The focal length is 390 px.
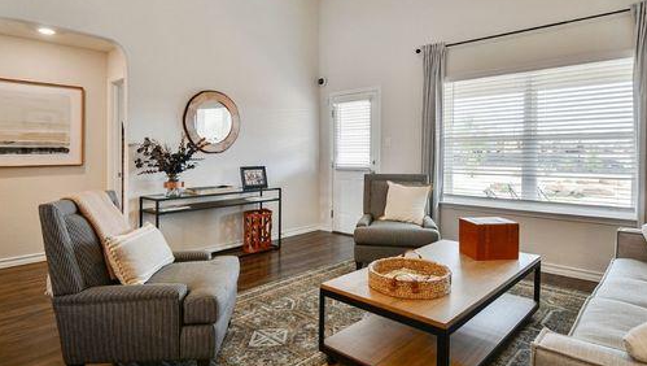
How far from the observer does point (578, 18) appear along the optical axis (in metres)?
3.56

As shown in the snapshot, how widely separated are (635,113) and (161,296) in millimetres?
3869

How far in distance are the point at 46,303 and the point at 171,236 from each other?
1331mm

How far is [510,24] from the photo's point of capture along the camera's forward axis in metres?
3.99

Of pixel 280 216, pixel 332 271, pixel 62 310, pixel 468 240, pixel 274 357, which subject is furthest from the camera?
pixel 280 216

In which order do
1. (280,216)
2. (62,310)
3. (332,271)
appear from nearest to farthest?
(62,310) → (332,271) → (280,216)

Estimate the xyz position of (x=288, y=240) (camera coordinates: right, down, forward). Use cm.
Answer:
(-45, 75, 515)

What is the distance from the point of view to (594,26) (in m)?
3.50

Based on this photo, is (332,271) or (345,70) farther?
(345,70)

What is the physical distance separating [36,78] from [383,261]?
171 inches

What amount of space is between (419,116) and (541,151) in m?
1.40

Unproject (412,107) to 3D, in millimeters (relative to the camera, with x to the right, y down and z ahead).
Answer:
(1101, -931, 4777)

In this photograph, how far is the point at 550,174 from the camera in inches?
152

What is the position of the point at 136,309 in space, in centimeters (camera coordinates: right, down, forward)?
(-87, 59, 187)

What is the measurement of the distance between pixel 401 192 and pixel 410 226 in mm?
441

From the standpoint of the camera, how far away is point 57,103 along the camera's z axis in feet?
14.6

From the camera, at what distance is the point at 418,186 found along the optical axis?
13.4 feet

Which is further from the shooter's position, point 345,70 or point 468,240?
point 345,70

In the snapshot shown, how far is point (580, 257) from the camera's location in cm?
366

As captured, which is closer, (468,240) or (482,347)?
(482,347)

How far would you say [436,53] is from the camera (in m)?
4.46

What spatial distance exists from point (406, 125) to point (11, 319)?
416 cm

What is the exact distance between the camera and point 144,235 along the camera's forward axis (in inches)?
89.7
